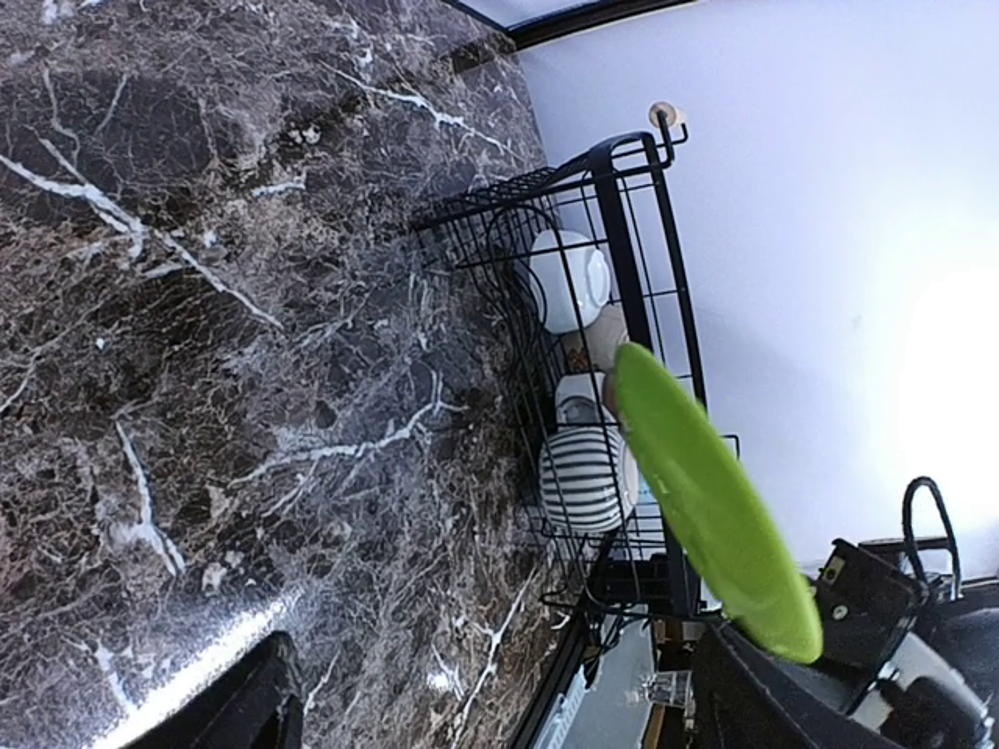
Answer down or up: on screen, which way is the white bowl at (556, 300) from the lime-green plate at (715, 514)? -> Up.
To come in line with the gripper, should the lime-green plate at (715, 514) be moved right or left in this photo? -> Left.
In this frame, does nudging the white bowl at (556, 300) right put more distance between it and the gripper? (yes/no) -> Yes.
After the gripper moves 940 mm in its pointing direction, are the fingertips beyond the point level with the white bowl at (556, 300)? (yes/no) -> Yes.
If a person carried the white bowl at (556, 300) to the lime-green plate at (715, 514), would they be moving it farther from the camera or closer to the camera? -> Closer.
